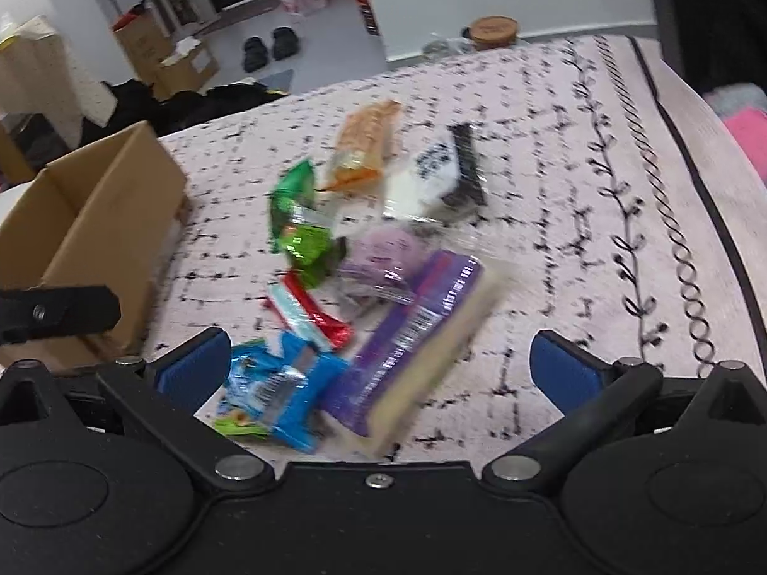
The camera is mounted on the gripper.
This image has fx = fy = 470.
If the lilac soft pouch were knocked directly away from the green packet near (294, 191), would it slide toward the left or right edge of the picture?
right
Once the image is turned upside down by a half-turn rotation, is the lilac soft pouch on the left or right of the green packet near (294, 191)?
left
